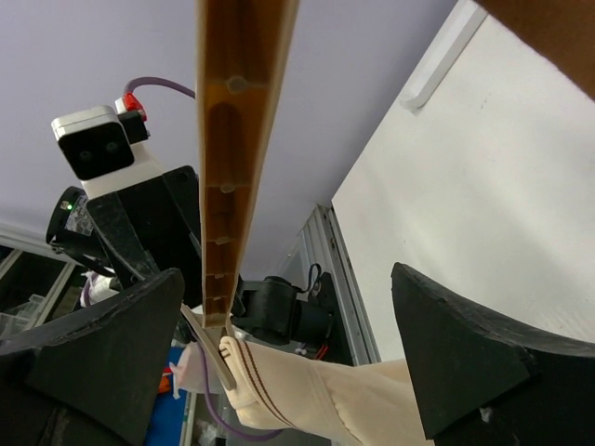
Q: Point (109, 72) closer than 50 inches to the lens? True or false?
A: true
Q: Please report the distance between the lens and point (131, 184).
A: 10.7 inches
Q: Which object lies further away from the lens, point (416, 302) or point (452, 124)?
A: point (452, 124)
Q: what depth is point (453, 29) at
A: 19.5 inches
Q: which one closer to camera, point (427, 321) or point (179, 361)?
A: point (427, 321)
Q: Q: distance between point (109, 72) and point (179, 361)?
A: 24.4 inches
